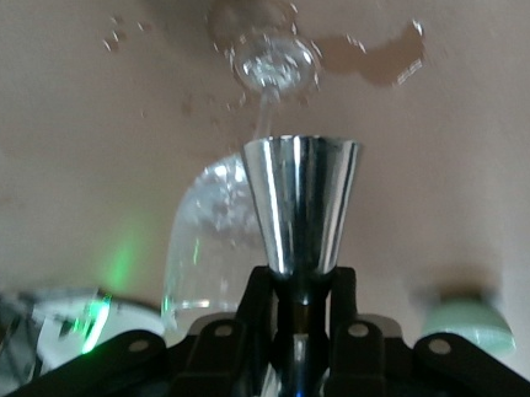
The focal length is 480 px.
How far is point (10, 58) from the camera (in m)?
0.369
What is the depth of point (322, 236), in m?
0.143
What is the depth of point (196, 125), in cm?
41.9
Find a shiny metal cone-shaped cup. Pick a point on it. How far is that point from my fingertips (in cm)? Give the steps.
Where the fingertips would meet: at (302, 313), depth ≈ 16.4 cm
Shiny metal cone-shaped cup: at (299, 176), depth ≈ 13.8 cm
Ahead = object depth - fingertip depth = 13.8 - 16.4 = -2.6 cm
Right of the fingertips ≈ 0.1 cm
Down from the fingertips ≈ -5.0 cm
Distance = √(ahead² + right² + down²) = √((-2.6)² + 0.1² + (-5.0)²) = 5.6 cm
